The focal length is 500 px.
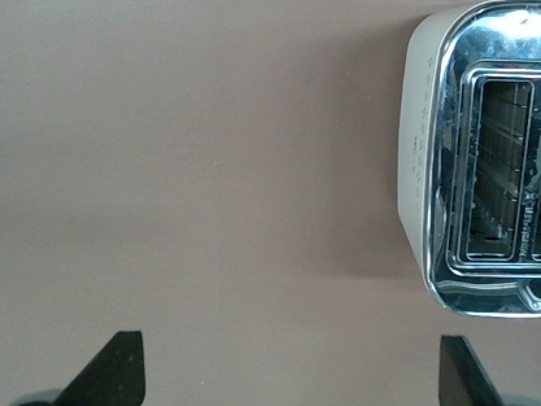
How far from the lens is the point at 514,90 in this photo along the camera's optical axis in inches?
14.26

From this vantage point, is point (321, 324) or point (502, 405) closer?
point (502, 405)

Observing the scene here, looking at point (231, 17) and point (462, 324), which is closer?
point (231, 17)

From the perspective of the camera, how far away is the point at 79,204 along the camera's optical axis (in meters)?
0.596

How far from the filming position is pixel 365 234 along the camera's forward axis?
1.882ft

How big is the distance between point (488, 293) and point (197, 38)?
374mm

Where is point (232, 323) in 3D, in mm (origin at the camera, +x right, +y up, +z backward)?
(-43, -144, -627)

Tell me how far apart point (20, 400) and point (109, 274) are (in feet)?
0.705

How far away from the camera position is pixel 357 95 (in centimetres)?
52.4

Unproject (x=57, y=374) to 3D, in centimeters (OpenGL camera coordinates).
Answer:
(-26.1, -21.0, -67.1)

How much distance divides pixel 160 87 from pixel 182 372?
35.2 centimetres

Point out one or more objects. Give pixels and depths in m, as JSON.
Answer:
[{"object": "toaster", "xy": [520, 153], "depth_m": 0.363}]

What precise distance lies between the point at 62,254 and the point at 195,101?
0.242 m

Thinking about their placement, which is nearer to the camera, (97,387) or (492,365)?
(97,387)

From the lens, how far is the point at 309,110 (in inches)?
21.05

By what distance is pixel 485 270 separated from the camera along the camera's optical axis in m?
0.388

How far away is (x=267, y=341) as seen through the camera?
631 millimetres

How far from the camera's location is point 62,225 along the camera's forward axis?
606mm
